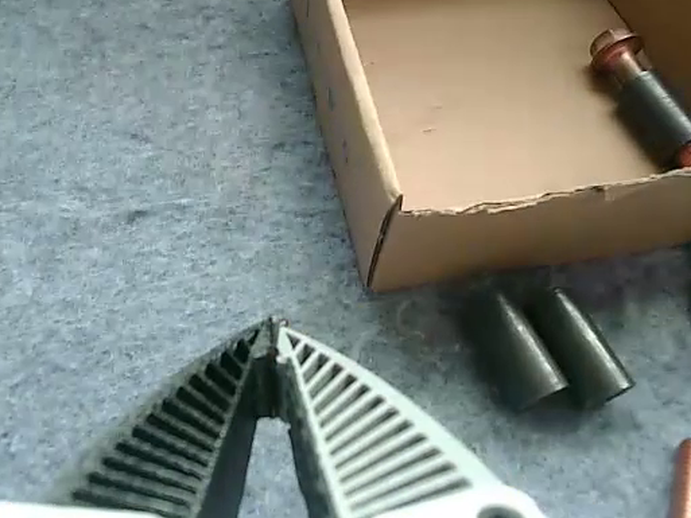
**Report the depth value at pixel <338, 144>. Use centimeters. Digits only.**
20.6

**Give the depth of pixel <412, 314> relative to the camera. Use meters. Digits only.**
0.199

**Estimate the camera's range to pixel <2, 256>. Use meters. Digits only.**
0.197

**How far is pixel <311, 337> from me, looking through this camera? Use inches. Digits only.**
7.6

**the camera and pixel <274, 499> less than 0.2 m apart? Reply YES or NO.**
YES

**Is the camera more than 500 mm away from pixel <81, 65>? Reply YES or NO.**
NO

